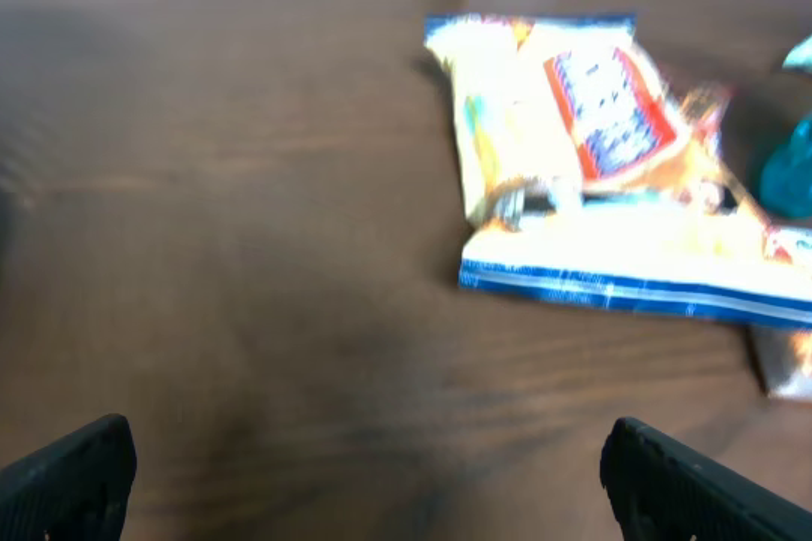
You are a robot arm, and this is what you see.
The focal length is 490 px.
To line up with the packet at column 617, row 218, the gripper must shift right.
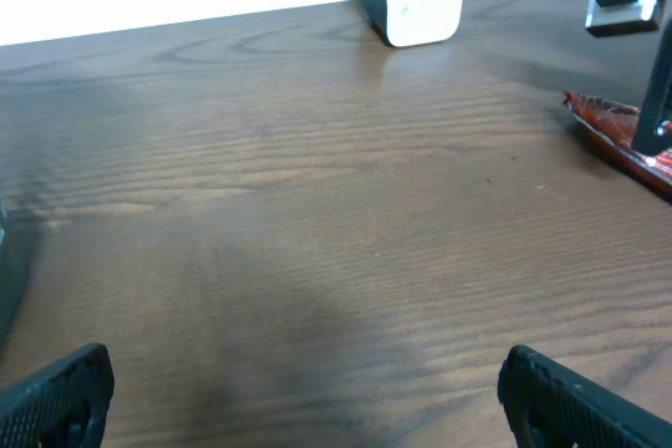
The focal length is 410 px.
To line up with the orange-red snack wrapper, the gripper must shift right.
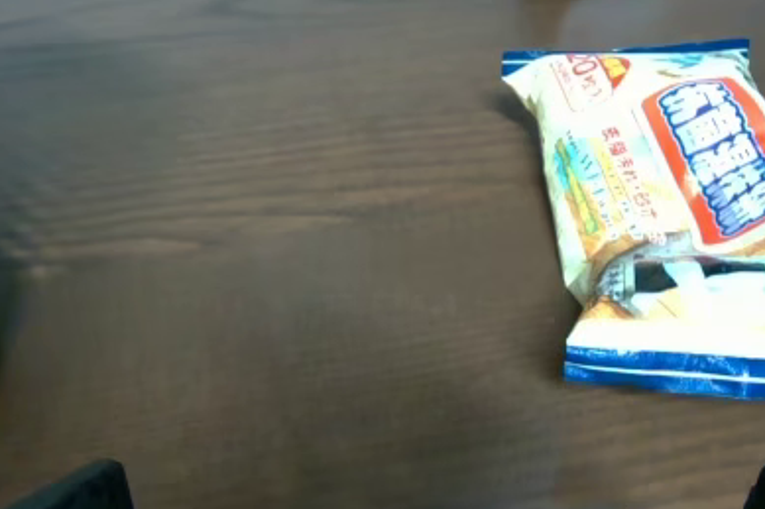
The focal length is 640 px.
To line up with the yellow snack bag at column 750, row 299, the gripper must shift right.
